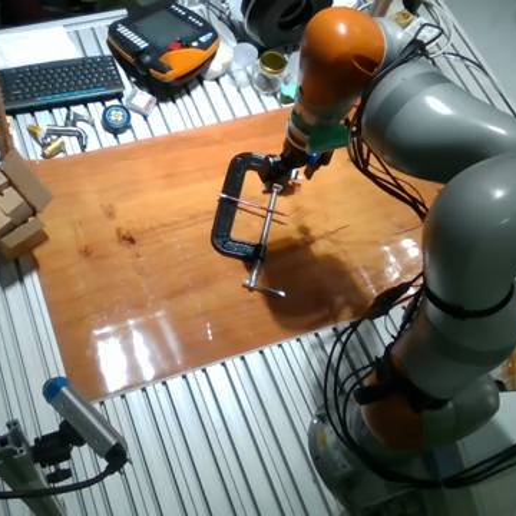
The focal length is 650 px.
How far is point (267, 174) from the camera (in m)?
1.25
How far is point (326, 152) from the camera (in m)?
1.26
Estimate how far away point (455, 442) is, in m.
0.95
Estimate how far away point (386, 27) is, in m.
0.99
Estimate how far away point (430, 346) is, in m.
0.87
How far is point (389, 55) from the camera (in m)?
0.98
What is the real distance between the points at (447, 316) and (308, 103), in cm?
42.9
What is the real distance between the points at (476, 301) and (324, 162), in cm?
59.0
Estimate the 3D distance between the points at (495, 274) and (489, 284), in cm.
1.7
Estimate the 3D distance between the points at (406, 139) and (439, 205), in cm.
13.5
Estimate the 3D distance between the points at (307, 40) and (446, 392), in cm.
54.7
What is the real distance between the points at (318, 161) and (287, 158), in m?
0.10
